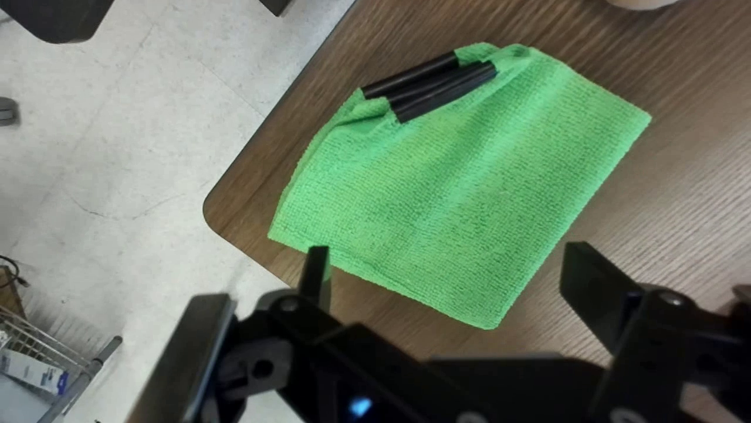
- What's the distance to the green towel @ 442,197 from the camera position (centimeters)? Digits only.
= 24.9
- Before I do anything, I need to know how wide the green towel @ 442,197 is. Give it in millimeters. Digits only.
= 146
